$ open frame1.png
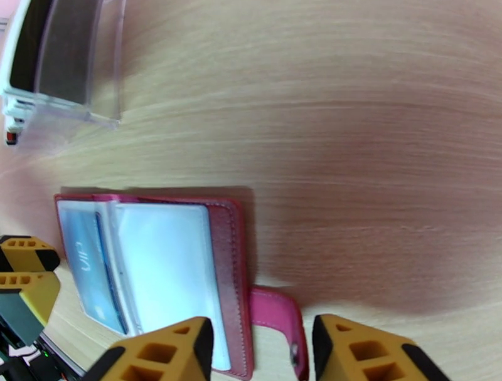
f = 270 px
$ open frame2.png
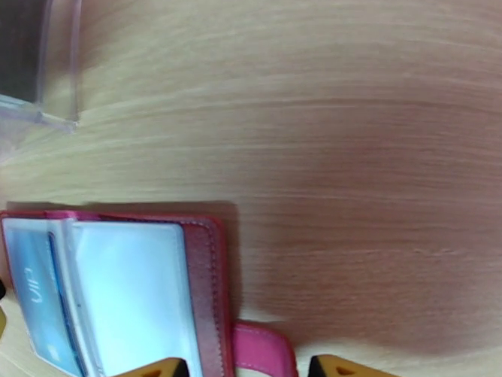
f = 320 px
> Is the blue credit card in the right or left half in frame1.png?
left
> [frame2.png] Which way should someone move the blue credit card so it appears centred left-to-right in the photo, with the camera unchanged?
right
